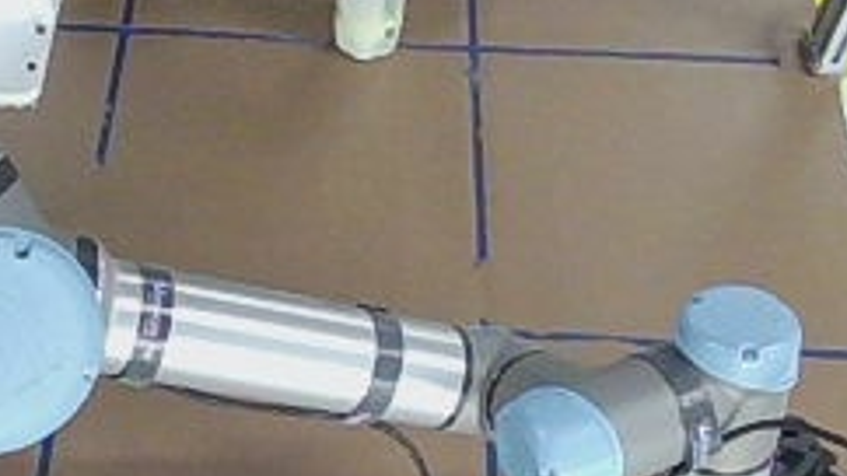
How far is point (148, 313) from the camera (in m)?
0.811
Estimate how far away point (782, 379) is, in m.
0.797
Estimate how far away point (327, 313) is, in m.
0.863
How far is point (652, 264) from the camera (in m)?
1.290
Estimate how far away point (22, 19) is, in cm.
143.7
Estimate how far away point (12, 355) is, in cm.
61.0
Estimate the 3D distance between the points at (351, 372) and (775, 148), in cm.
76.0
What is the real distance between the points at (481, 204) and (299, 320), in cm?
54.7
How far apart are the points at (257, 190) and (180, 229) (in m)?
0.097
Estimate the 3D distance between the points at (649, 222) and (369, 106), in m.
0.323
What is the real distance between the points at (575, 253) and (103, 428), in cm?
50.6
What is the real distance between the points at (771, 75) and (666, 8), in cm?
14.9
